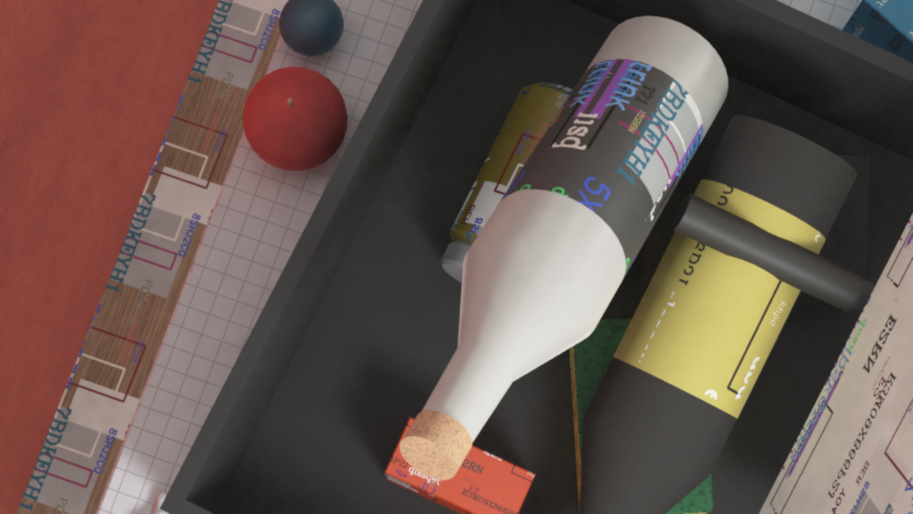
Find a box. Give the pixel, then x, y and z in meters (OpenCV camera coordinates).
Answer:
(470,485), at (0.008, 0.127, 0.989)

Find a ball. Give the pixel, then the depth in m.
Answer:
(311,26), 1.069 m

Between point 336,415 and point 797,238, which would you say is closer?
point 797,238

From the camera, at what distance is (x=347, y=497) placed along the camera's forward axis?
3.439 ft

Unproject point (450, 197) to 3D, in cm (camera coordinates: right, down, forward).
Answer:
(-0.4, -3.7, 108.5)

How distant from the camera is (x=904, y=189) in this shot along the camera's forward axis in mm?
1087

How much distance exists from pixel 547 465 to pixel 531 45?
0.856ft

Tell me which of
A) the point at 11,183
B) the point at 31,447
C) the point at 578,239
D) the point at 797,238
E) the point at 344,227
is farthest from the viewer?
the point at 31,447

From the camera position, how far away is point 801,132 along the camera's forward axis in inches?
43.08

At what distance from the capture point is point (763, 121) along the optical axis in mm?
957

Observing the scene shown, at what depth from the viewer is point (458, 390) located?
2.761 ft

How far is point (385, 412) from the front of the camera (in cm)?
105.8

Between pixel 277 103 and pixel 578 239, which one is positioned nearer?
pixel 578 239

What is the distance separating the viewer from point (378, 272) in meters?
1.075

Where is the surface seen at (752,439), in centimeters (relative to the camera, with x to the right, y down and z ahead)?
(17.7, 10.9, 105.6)

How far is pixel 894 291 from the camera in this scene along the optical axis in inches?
35.64

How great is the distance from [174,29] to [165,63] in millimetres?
34

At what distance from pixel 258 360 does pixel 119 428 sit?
83.1 centimetres

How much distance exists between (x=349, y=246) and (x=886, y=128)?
0.331 metres
